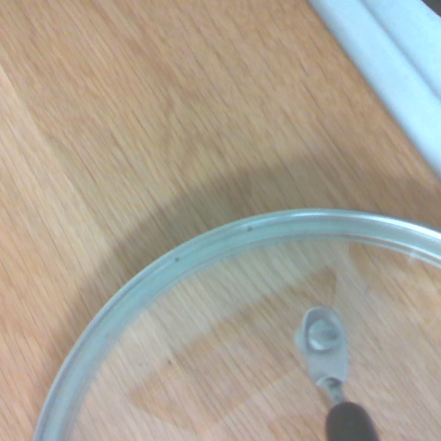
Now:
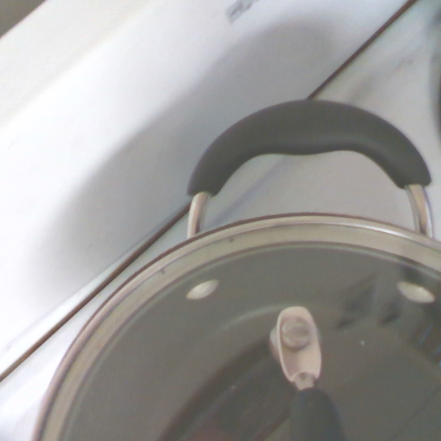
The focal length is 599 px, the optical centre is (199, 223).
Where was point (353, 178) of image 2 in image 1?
out of view
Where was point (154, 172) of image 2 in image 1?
out of view
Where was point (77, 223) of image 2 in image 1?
out of view
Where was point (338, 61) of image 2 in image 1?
out of view
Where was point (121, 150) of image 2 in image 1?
out of view
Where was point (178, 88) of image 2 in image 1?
out of view
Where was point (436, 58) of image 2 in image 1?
out of view
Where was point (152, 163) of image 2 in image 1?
out of view
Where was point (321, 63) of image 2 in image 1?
out of view
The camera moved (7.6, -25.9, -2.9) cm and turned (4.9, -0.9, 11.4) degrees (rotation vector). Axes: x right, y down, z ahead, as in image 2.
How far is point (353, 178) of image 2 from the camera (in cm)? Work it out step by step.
In image 1: out of view, so can't triangulate
Estimated depth ≈ 31.2 cm
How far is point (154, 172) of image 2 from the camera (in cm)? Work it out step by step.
In image 1: out of view, so can't triangulate
Estimated depth ≈ 28.5 cm
